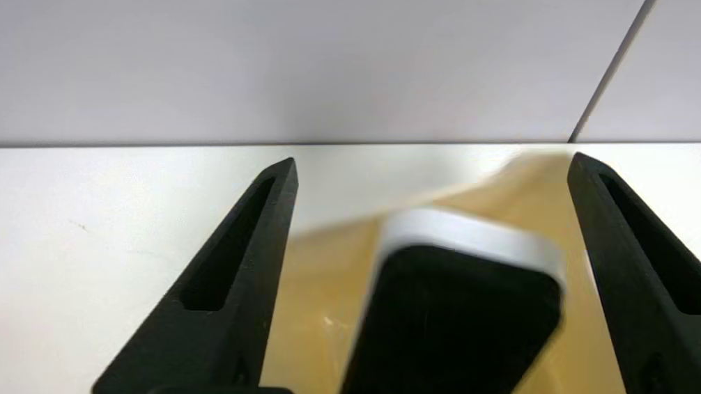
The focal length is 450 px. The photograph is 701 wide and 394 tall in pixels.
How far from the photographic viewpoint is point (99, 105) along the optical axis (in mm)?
270

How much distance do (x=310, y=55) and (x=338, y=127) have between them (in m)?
0.065

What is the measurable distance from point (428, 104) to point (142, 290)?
0.194m

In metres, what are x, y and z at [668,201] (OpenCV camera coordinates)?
(0.177, 0.003, 0.236)

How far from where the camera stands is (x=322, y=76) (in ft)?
0.734

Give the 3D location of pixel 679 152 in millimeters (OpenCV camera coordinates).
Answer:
(190, -26, 243)

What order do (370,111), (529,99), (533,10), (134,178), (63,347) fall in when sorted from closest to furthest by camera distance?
(533,10) < (529,99) < (370,111) < (63,347) < (134,178)

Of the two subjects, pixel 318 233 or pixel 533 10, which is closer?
pixel 533 10

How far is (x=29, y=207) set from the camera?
0.306m

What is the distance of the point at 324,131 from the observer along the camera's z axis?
273mm

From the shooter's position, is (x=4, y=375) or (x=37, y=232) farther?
(x=37, y=232)

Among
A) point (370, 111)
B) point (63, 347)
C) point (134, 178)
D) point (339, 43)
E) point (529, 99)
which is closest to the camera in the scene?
point (339, 43)

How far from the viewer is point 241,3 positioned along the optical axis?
7.16 inches

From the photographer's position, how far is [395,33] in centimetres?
18.9

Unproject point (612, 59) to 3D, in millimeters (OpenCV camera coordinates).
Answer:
(114, -60, 185)

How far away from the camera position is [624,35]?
0.172m

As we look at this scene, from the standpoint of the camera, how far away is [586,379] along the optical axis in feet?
0.710

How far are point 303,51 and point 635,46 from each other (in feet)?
0.468

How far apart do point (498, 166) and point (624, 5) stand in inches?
4.51

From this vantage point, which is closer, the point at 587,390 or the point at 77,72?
the point at 587,390

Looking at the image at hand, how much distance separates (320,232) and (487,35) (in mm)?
140

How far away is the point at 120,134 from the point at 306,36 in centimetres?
16.9

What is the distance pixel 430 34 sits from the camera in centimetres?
18.7
